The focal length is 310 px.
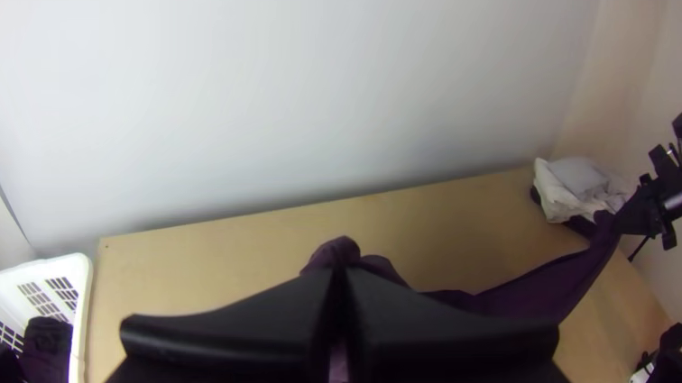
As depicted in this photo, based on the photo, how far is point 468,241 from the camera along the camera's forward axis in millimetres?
592

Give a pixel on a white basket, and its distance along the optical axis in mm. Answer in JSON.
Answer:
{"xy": [81, 305], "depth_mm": 360}

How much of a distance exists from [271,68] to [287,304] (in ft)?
1.83

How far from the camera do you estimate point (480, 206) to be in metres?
0.68

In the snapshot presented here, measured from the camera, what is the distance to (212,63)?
0.50 m

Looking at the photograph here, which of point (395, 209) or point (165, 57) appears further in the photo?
point (395, 209)

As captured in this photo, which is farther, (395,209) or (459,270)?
(395,209)

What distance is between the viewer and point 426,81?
0.67 m

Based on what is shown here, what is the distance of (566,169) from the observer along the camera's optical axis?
63.2cm

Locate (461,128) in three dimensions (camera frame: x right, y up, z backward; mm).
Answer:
(327, 172, -790)

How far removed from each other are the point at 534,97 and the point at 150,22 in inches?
40.91

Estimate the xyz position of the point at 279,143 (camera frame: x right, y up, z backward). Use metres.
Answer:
(-0.132, 0.102, -0.651)

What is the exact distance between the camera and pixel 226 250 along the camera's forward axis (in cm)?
52.6

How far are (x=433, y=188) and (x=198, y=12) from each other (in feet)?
2.05

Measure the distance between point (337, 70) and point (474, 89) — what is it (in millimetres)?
380

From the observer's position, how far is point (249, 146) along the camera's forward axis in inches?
24.81

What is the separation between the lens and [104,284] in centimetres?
42.3

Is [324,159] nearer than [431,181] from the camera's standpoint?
Yes
